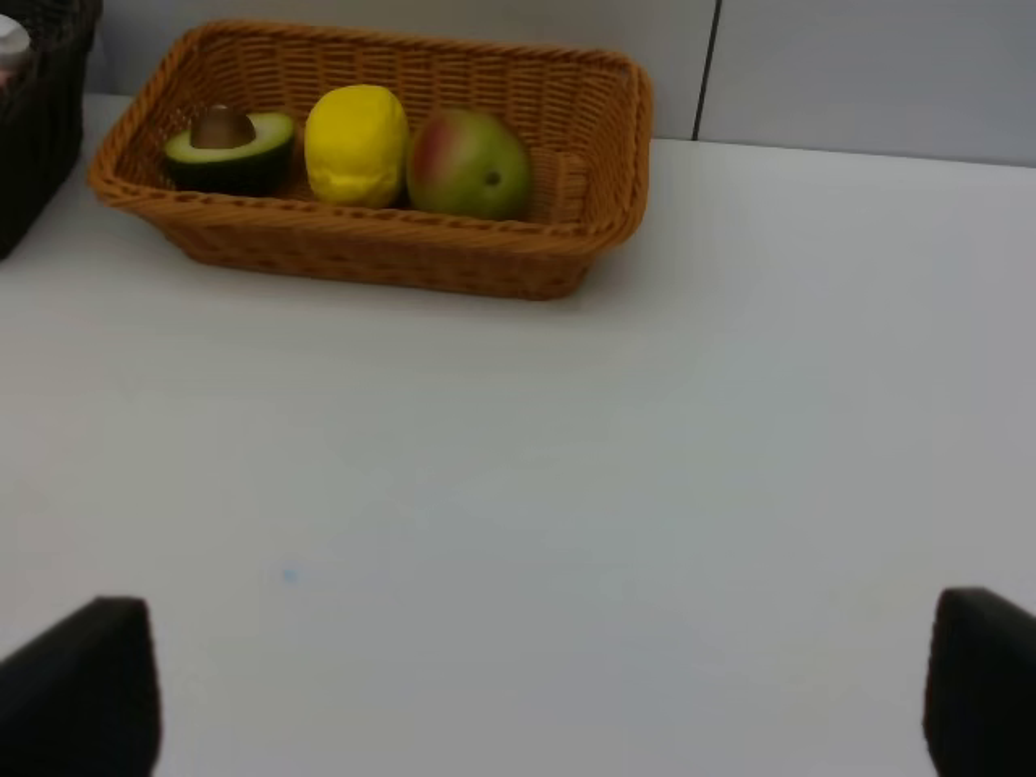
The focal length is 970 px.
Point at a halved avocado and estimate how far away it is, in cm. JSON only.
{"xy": [253, 169], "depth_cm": 54.5}
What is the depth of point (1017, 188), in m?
0.62
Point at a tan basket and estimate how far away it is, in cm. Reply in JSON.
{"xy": [577, 106], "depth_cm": 60.4}
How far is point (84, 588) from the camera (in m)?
0.40
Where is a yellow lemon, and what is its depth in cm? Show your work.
Pixel: (358, 133)
Edge pixels: (305, 146), (407, 146)
Apparent size = 407 - 305 = 102 px
True size ≈ 5.4 cm
Distance from the camera = focal length × true size / apparent size = 970 × 5.4 / 102 = 51.4 cm
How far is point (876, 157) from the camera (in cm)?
63.9
